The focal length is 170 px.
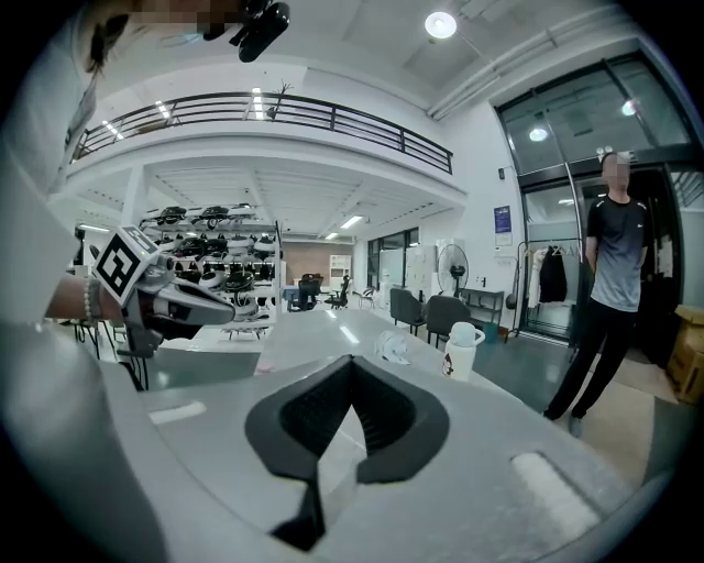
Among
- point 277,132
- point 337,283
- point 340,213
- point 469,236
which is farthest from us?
point 337,283

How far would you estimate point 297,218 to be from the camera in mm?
4620

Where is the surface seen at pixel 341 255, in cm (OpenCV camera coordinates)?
(-37.4, -63.6, 552.3)

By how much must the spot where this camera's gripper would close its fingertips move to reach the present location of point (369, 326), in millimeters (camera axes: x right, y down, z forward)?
(100, 240, 810)

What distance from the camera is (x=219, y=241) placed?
5.508 feet

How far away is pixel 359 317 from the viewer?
1.095m

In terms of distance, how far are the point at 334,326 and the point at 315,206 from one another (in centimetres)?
359.3

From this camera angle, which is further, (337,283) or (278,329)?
(337,283)

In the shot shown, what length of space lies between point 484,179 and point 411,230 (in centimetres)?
250.1

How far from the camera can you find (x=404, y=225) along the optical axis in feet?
14.782

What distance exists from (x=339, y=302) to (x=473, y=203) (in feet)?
11.948

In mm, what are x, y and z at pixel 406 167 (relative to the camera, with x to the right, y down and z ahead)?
(829, -1650, 2237)

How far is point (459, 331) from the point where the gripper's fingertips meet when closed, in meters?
0.411

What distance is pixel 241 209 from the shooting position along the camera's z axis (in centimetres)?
166.8

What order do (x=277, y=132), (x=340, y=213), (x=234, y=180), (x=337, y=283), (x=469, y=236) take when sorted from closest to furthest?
1. (x=277, y=132)
2. (x=234, y=180)
3. (x=469, y=236)
4. (x=340, y=213)
5. (x=337, y=283)

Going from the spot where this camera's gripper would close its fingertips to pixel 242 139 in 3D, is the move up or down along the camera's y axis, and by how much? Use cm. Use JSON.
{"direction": "up", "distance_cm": 166.2}

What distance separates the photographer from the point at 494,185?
2.172 metres

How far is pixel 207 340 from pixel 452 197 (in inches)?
189.41

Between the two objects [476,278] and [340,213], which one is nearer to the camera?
[476,278]

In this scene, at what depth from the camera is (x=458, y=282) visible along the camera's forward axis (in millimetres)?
2187

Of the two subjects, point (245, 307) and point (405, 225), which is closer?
point (245, 307)

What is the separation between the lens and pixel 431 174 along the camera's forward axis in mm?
2341

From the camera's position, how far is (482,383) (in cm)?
36.2

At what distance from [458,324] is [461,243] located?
313.1 centimetres

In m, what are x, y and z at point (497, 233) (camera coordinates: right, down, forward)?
(2.446, -0.690, 2.232)

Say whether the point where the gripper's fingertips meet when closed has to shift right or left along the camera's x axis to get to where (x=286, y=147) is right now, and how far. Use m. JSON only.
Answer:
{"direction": "left", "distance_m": 0.780}

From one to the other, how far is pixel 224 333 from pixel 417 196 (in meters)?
4.084
